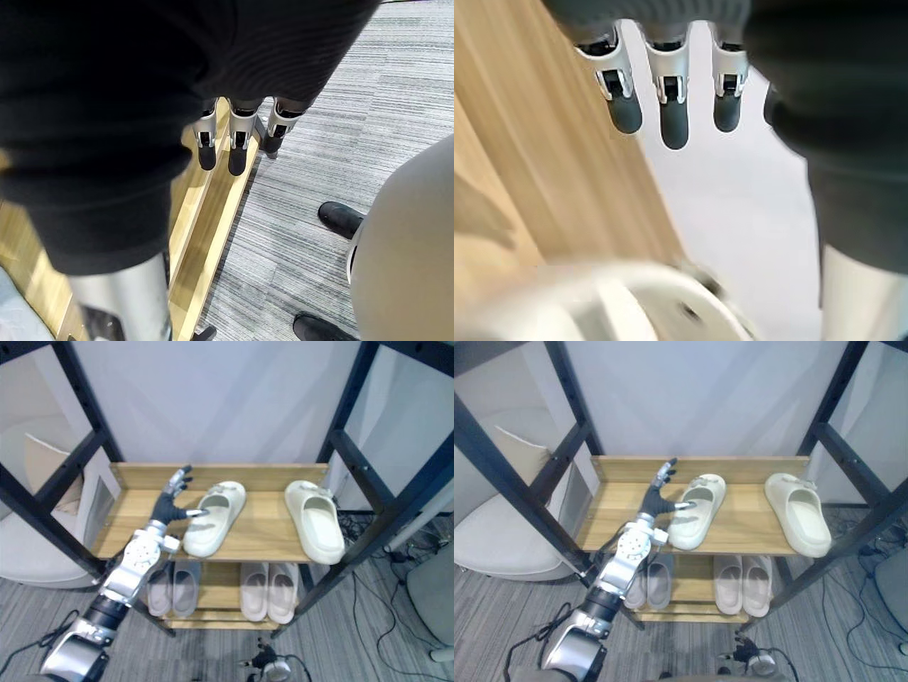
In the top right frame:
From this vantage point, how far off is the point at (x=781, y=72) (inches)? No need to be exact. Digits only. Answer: 2
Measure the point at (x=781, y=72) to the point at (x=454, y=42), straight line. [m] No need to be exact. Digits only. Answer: 0.13
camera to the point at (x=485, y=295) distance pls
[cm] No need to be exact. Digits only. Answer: 13
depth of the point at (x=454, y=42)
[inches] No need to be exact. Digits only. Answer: 5
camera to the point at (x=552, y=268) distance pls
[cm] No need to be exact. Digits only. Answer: 14
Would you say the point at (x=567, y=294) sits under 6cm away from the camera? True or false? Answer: false
